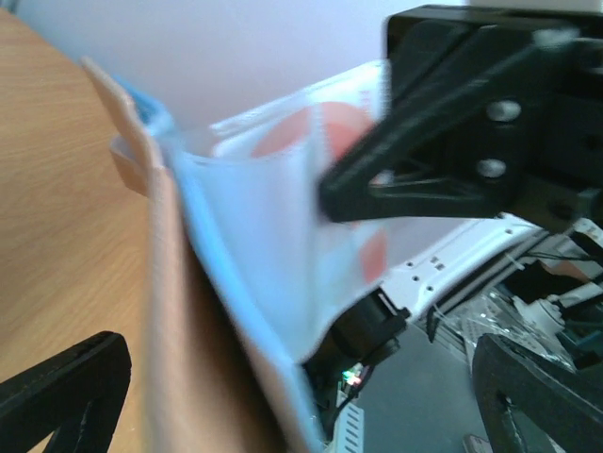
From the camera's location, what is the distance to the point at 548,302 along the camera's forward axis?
1.212 m

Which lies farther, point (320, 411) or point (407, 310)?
point (320, 411)

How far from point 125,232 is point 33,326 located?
160mm

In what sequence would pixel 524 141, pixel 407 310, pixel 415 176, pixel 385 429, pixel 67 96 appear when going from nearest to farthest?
pixel 524 141, pixel 415 176, pixel 407 310, pixel 385 429, pixel 67 96

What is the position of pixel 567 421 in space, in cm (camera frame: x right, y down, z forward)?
(4.5, 3.3, 6.1)

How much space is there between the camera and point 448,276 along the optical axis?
40.9 cm

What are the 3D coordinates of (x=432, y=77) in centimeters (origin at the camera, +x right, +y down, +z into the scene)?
(4.2, -4.6, 11.5)

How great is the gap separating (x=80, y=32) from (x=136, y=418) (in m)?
0.673

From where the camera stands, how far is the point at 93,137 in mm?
546

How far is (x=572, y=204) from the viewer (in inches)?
4.90

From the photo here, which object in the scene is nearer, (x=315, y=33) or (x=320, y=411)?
(x=320, y=411)

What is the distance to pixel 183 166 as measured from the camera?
0.080 metres

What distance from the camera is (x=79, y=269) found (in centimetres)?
38.0

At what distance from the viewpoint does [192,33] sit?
0.634 metres

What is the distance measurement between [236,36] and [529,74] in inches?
24.04

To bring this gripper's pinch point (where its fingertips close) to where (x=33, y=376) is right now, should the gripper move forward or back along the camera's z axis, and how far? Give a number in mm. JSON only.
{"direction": "back", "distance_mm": 26}

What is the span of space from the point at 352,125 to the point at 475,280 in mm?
708

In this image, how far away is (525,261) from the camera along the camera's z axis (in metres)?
0.685

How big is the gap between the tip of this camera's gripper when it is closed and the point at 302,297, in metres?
0.028

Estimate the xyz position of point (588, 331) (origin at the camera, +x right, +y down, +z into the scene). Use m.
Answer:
(2.635, 0.979, 3.320)

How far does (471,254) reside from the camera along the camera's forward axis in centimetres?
41.3

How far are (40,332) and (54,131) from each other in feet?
1.019

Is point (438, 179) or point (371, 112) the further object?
point (438, 179)

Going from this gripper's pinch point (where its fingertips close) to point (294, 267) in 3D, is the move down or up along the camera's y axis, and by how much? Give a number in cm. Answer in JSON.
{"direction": "up", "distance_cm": 2.1}

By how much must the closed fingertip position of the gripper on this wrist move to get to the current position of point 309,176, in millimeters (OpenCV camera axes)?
(2, -47, 8)

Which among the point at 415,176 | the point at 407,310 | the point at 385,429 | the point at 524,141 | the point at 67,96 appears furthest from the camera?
the point at 67,96

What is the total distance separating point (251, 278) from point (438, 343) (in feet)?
2.508
